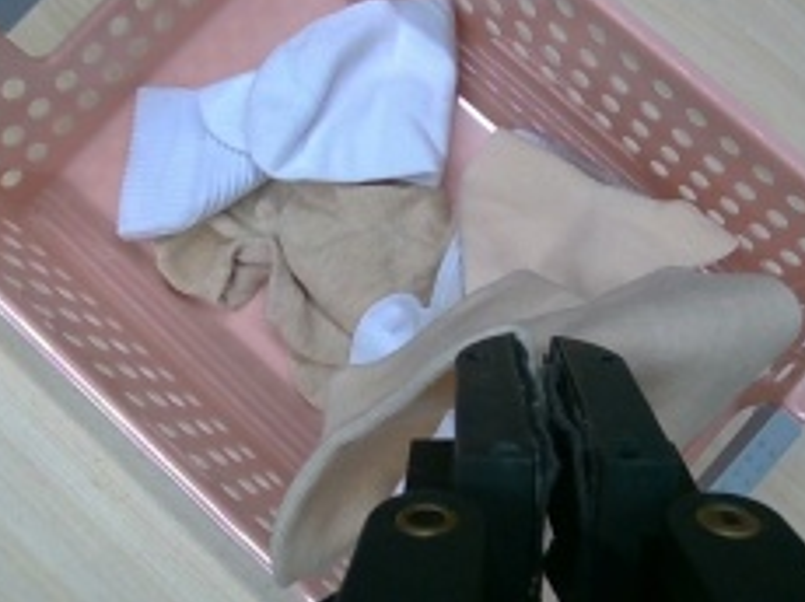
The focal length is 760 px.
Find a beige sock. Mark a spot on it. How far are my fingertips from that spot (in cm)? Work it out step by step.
Where the fingertips would meet: pixel (527, 397), depth: about 11.2 cm
Beige sock: pixel (565, 225), depth: about 28.0 cm
Ahead = object depth - fingertip depth = 28.0 - 11.2 = 16.8 cm
Right of the fingertips: about 2.7 cm
Down from the fingertips: about -5.3 cm
Straight-line distance = sqrt(ahead^2 + right^2 + down^2) = sqrt(16.8^2 + 2.7^2 + (-5.3)^2) = 17.8 cm
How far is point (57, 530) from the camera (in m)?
0.319
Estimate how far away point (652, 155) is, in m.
0.302
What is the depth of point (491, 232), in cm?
29.1
